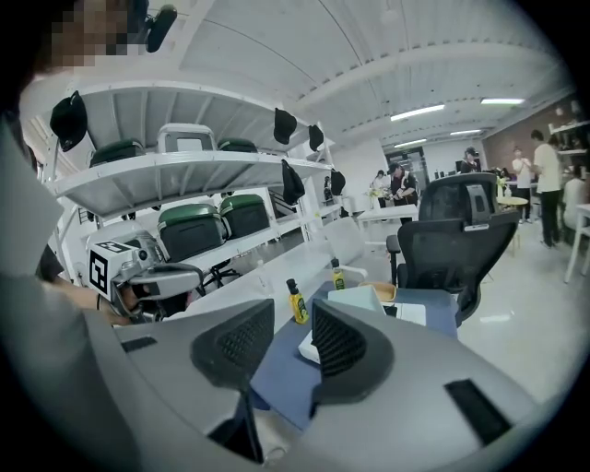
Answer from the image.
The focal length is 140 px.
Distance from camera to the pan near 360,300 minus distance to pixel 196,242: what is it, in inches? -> My estimate is -4.7 inches.
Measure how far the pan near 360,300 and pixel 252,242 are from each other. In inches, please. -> That's roughly 20.1 inches.
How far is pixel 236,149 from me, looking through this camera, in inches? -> I'd say 29.9 inches.
